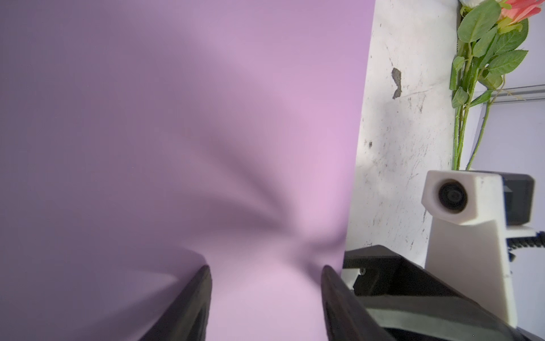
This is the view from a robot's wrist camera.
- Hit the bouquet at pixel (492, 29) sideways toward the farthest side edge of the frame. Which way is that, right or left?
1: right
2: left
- 2
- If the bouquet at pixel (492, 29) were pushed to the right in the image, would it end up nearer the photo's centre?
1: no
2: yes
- 1
